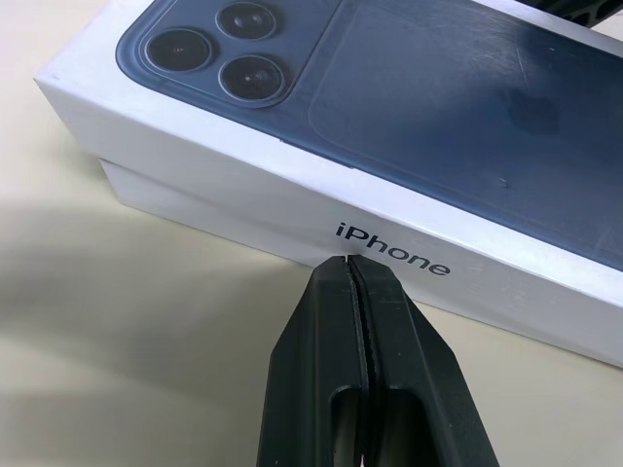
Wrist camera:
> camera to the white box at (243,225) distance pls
Roughly 103 mm.
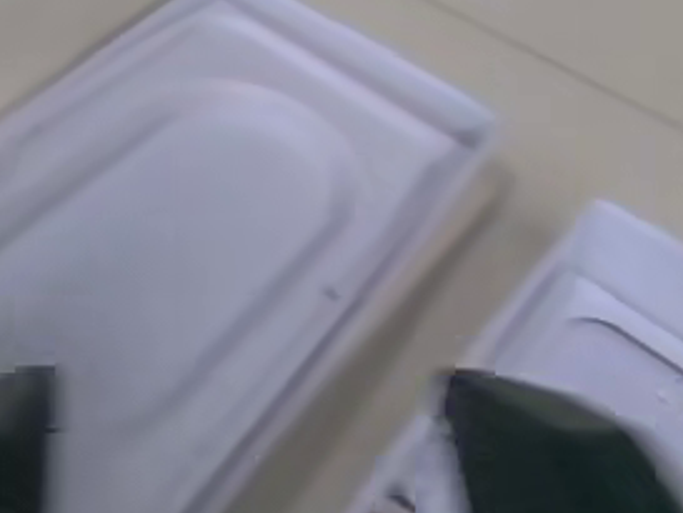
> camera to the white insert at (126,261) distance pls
Roughly 211 mm.
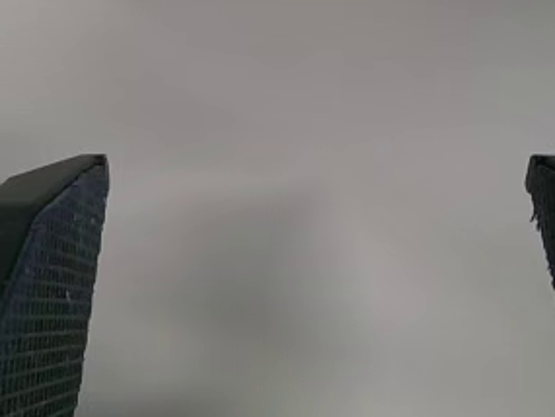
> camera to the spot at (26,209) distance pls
Roughly 76 mm.
